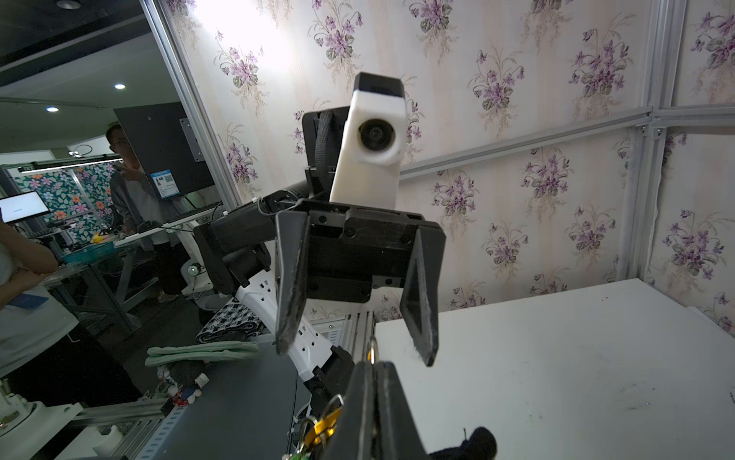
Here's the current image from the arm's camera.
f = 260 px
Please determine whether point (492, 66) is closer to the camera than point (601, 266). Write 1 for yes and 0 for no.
1
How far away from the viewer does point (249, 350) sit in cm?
67.0 cm
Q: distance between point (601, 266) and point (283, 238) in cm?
89.5 cm
